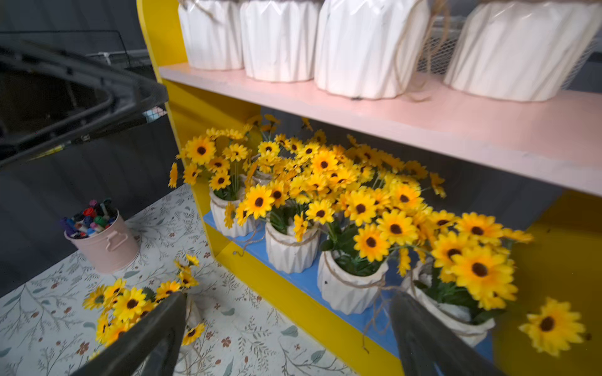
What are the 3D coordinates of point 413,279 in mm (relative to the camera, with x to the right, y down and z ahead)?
(154, 113, 269)

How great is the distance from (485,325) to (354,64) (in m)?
0.293

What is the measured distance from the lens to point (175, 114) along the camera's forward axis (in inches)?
12.75

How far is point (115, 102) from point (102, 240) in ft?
1.530

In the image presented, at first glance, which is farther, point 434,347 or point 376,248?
point 376,248

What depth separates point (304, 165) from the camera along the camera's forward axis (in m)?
0.336

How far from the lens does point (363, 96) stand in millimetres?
198

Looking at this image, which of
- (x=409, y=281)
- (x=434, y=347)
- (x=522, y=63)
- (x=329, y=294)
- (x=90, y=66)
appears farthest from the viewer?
(x=329, y=294)

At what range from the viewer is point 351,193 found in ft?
0.868

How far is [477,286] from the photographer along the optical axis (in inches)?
6.84

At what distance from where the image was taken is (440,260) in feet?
0.665

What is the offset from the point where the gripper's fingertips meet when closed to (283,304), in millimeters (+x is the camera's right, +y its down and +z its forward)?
(-18, 176, 333)

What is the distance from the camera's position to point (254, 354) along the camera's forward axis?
0.386 m

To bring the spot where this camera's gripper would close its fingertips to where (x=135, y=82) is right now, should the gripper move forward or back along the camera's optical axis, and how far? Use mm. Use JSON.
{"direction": "forward", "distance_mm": 35}

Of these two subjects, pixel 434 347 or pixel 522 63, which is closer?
pixel 434 347

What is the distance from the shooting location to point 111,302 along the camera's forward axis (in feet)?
1.003

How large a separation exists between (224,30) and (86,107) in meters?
0.181

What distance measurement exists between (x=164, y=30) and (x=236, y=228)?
0.298m

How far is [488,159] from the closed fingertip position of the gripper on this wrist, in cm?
15.1

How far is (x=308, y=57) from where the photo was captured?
23.2cm

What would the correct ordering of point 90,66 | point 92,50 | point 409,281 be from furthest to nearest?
point 92,50
point 409,281
point 90,66

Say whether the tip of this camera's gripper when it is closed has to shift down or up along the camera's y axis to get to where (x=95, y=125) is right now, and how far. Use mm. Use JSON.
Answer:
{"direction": "up", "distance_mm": 84}

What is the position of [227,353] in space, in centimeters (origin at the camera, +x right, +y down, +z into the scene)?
(-12.0, 28.9, 38.7)

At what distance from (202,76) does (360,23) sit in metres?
0.193

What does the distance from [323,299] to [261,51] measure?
13.03 inches

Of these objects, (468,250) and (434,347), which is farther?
(468,250)

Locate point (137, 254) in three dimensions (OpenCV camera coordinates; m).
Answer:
(-0.390, 0.166, 0.531)
